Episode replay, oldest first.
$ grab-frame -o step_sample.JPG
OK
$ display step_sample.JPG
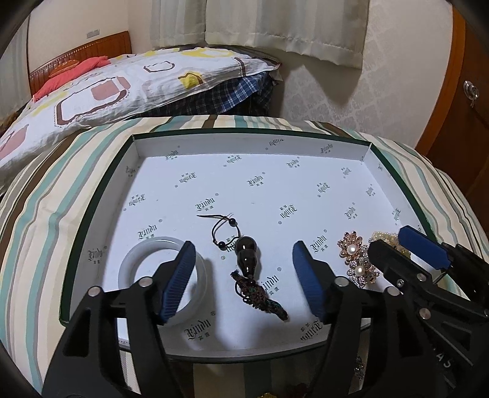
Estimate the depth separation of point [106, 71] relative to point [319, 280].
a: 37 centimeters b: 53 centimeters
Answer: b
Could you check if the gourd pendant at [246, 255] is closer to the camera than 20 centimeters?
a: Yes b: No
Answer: a
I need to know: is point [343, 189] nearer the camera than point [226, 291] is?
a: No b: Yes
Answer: a
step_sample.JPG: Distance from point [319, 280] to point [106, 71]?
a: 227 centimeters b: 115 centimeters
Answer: b
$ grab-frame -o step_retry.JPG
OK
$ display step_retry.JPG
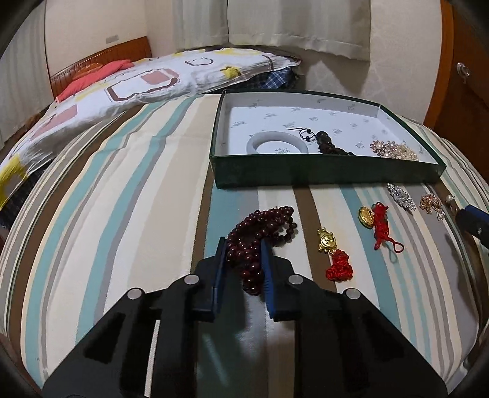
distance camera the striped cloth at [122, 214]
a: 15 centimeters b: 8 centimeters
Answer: a
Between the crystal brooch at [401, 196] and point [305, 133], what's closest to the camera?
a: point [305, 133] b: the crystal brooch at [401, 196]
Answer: b
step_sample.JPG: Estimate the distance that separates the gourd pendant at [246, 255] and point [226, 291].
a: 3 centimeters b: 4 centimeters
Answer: a
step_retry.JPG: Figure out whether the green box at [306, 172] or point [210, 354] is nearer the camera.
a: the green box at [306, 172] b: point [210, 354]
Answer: b
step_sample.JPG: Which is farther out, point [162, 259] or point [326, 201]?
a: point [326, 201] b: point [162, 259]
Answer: a
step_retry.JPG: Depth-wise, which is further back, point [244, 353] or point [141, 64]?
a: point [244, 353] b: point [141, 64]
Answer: b
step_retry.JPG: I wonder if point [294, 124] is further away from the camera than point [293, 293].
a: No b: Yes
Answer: b
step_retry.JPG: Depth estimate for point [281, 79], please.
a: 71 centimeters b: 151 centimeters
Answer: a
